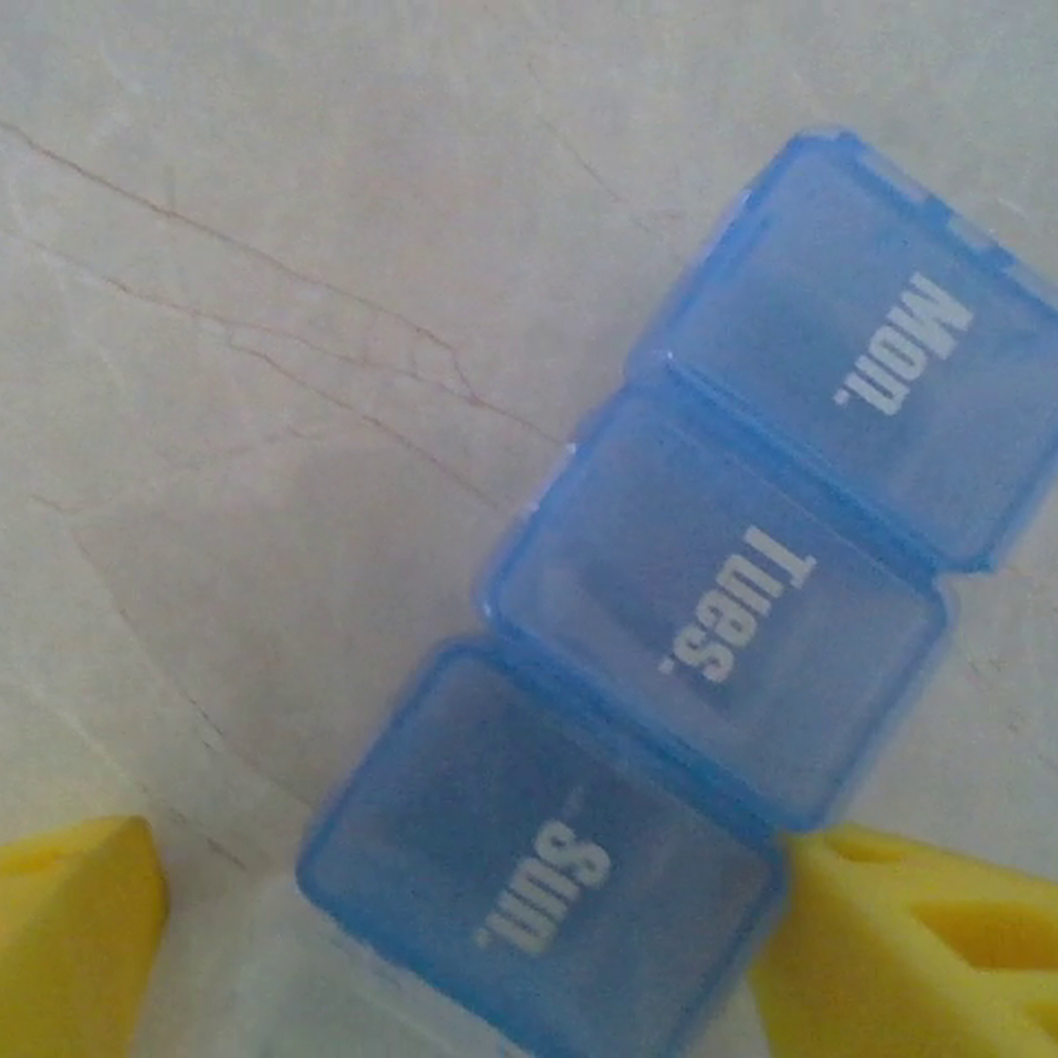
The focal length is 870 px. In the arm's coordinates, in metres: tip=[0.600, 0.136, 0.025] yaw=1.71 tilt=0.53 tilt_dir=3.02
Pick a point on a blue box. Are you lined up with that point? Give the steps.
Blue box: pixel (721, 642)
Going straight down, the gripper lands at: (437, 858)
Offset right in the image: about 0.026 m
Offset up in the image: about 0.024 m
Image right, in the arm's axes = (cos(yaw), sin(yaw)) = (cos(1.71), sin(1.71)) = (-0.139, 0.990)
Image up, in the arm's axes = (-sin(yaw), cos(yaw)) = (-0.990, -0.139)
Move = offset right * image right + offset up * image up = 0.026 * (-0.139, 0.990) + 0.024 * (-0.990, -0.139) = (-0.027, 0.022) m
New position = tip + move = (0.600, 0.136) + (-0.027, 0.022) = (0.573, 0.158) m
Distance to move = sqrt((-0.027)^2 + 0.022^2) = 0.035 m
Lined up (within 0.02 m)? 0.035 >= 0.02, so no
